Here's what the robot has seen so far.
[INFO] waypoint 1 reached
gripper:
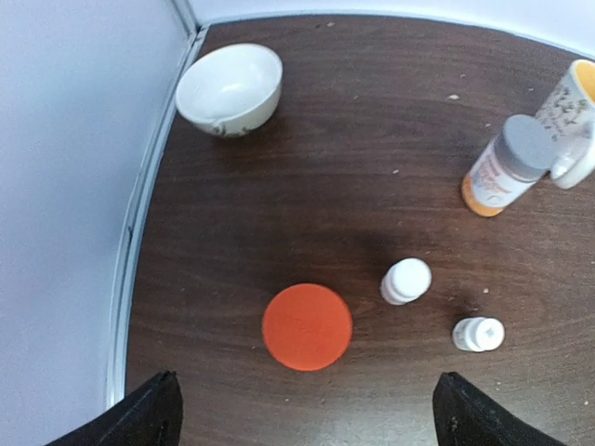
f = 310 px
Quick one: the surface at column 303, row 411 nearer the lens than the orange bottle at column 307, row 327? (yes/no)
No

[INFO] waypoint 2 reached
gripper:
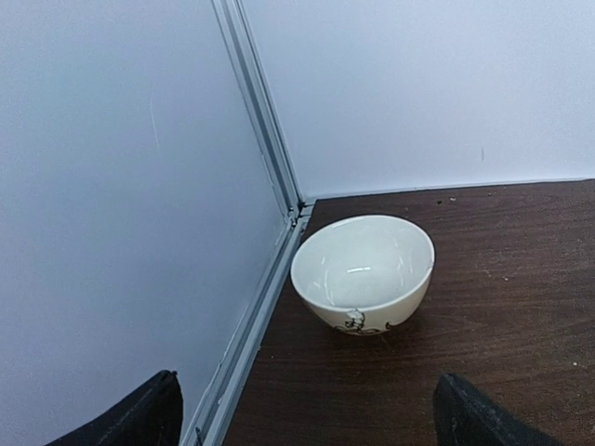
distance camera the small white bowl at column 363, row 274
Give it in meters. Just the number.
0.289

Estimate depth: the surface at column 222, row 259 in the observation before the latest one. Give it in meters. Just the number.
0.304

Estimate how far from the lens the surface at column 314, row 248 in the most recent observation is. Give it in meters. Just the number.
0.285

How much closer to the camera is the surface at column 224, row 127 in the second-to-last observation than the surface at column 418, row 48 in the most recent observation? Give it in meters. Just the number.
0.056

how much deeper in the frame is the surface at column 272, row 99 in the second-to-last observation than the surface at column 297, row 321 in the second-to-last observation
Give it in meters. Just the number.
0.118

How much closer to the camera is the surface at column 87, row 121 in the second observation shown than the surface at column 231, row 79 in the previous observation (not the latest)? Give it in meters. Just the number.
0.151

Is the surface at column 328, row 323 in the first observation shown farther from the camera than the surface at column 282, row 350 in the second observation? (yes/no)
No

